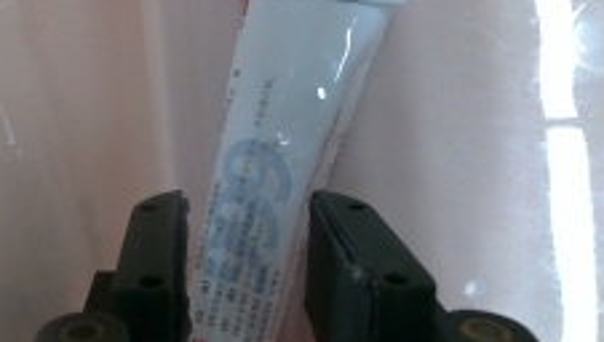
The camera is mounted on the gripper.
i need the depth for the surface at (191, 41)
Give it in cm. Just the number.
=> 13.4
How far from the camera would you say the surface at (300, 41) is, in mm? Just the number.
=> 100
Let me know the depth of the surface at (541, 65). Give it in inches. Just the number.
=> 5.1
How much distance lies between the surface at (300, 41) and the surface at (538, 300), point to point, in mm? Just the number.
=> 80
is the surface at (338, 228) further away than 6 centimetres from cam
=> yes
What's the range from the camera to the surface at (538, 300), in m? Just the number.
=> 0.136
